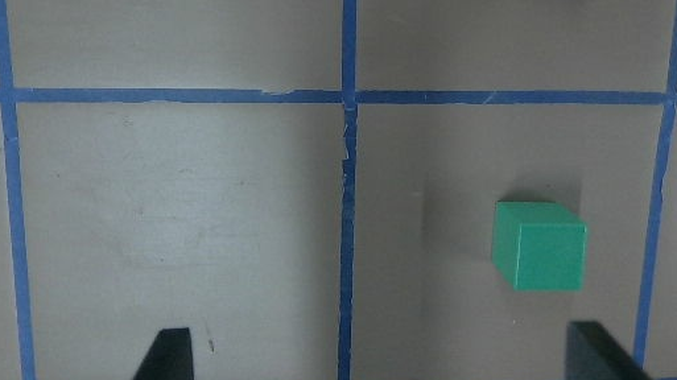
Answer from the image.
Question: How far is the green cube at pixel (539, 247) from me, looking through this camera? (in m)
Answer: 0.421 m or so.

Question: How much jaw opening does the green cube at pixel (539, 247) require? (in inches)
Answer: Maybe 2.6 in.

